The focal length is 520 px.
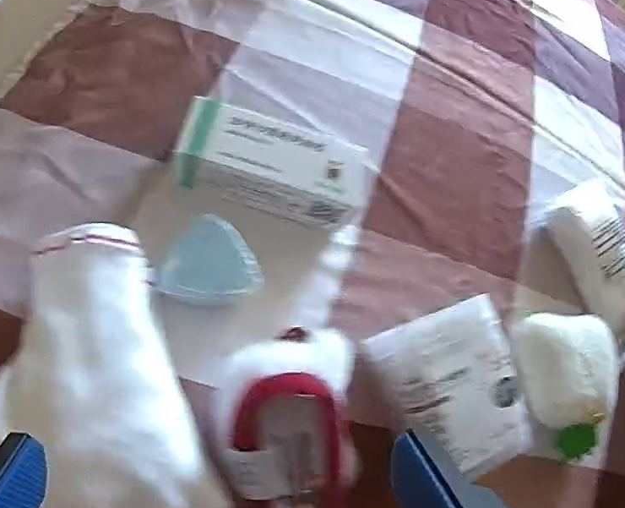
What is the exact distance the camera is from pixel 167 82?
0.916ft

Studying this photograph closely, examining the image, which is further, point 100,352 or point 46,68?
point 46,68

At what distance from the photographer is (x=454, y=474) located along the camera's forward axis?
0.093 meters

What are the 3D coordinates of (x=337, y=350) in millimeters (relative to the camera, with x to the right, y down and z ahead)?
(11, 40, 218)

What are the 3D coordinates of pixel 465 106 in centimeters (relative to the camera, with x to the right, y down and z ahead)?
(11.1, -10.4, 34.8)

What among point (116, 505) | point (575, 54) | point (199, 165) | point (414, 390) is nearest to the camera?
point (116, 505)

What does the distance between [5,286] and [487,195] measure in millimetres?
283

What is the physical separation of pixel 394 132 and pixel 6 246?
0.231 m

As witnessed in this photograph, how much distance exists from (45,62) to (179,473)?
0.780 feet

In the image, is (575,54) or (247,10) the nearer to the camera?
(247,10)

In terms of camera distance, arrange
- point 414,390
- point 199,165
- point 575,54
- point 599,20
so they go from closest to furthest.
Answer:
point 414,390
point 199,165
point 575,54
point 599,20

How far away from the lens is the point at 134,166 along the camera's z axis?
25.4 cm

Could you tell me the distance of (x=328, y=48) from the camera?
0.328 meters

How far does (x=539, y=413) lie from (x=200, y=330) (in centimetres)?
18.6

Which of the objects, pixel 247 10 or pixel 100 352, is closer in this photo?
pixel 100 352

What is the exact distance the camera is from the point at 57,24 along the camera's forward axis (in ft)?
0.900

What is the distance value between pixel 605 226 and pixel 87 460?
324 mm

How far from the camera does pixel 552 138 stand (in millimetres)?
371

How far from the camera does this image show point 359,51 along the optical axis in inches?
13.21

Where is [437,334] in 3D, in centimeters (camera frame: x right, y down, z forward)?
(5.6, 3.5, 22.6)

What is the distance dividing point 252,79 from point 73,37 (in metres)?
0.113

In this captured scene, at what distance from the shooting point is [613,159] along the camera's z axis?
1.294ft

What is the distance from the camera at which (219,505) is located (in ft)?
0.609
